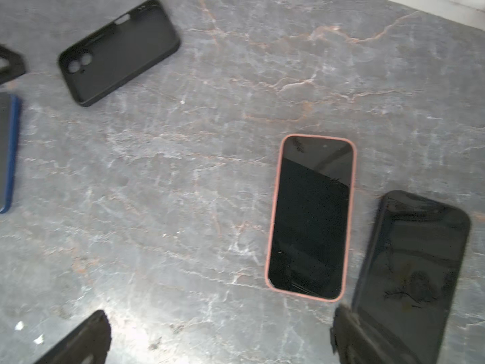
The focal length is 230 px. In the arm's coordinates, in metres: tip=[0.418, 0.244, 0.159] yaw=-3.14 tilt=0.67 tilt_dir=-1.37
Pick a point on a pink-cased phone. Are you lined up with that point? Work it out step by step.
Pink-cased phone: at (312, 217)
Going straight down, the gripper lands at: (239, 272)
Error right in the image ≈ 0.074 m
Error up in the image ≈ 0.052 m
Image right, in the arm's axes = (cos(yaw), sin(yaw)) = (cos(-3.14), sin(-3.14)) = (-1.000, -0.002)
Image up, in the arm's axes = (-sin(yaw), cos(yaw)) = (0.002, -1.000)
Move = error right * image right + error up * image up = 0.074 * (-1.000, -0.002) + 0.052 * (0.002, -1.000) = (-0.074, -0.052) m
Goal = tip + move = (0.418, 0.244) + (-0.074, -0.052) = (0.344, 0.192) m
Distance to move = sqrt((-0.074)^2 + (-0.052)^2) = 0.090 m
Lined up (within 0.02 m)? 0.090 >= 0.02, so no
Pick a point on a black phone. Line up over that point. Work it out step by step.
Black phone: at (413, 266)
Going straight down, the gripper lands at: (239, 272)
Error right in the image ≈ 0.160 m
Error up in the image ≈ 0.009 m
Image right, in the arm's axes = (cos(yaw), sin(yaw)) = (cos(-3.14), sin(-3.14)) = (-1.000, -0.002)
Image up, in the arm's axes = (-sin(yaw), cos(yaw)) = (0.002, -1.000)
Move = error right * image right + error up * image up = 0.160 * (-1.000, -0.002) + 0.009 * (0.002, -1.000) = (-0.160, -0.009) m
Goal = tip + move = (0.418, 0.244) + (-0.160, -0.009) = (0.258, 0.235) m
Distance to move = sqrt((-0.160)^2 + (-0.009)^2) = 0.160 m
Lined up before moving (within 0.02 m)? 0.160 >= 0.02, so no
